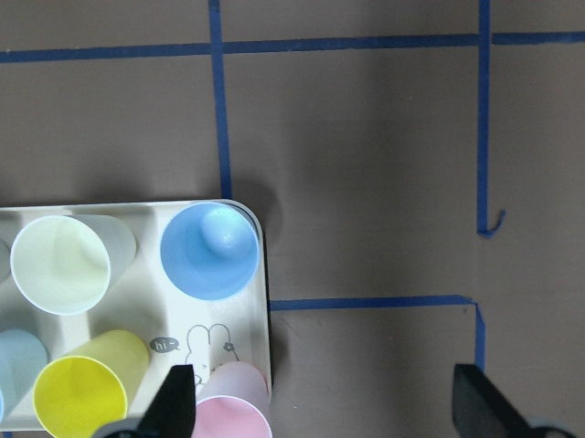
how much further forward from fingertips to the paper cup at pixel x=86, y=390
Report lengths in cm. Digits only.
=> 21.2
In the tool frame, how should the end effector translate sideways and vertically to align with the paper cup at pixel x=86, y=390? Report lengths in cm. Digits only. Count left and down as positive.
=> 20.4, 12.2
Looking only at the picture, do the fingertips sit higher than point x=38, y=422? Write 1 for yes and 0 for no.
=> 1
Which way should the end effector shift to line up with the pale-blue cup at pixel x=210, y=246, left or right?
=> left
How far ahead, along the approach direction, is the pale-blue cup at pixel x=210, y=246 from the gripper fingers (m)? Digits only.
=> 0.243
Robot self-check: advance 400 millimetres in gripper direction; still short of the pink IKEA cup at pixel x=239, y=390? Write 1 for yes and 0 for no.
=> 0
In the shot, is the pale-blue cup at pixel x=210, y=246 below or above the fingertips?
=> above
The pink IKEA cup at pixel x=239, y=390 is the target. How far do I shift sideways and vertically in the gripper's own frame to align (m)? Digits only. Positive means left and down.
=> 0.060, 0.104
